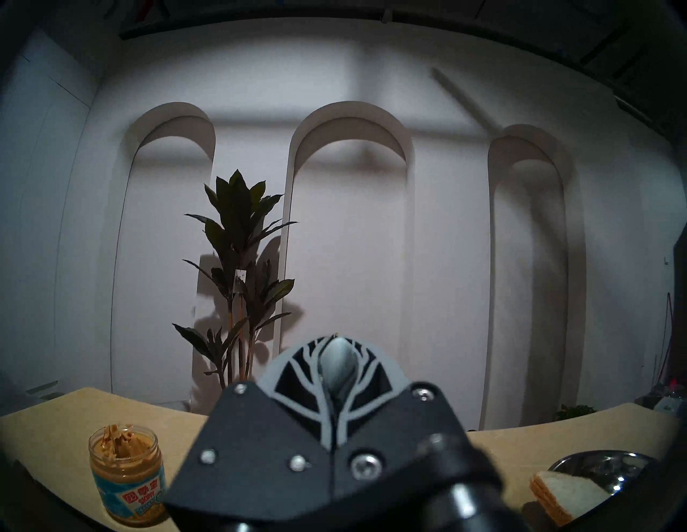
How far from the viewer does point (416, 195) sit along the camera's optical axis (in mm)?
1594

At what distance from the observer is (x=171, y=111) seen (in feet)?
5.684

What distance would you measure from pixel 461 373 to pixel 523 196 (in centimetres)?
136.5

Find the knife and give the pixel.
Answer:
[336,362]

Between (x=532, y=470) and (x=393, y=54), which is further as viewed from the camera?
(x=393, y=54)

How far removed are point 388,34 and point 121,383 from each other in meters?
3.278

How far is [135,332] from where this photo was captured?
168.3 centimetres

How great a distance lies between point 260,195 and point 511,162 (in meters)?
1.843

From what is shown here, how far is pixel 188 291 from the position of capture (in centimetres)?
169.5

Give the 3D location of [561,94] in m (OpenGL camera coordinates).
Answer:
(1.835, 1.394, -1.685)

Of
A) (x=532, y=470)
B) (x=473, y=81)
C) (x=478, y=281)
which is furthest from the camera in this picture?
(x=473, y=81)

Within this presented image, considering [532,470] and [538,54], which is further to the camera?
[538,54]

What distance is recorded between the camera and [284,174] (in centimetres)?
159.2

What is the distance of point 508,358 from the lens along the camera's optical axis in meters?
1.689

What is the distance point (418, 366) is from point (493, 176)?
1.458m

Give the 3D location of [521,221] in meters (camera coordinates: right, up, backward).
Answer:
(1.347, 0.313, -1.783)

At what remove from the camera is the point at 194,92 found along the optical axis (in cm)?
164.3

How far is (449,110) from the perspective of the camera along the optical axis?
165.1cm
